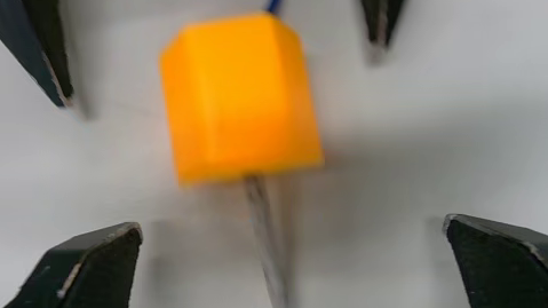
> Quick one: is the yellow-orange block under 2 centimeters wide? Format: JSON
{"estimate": false}
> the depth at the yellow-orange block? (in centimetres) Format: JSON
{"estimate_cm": 8.8}
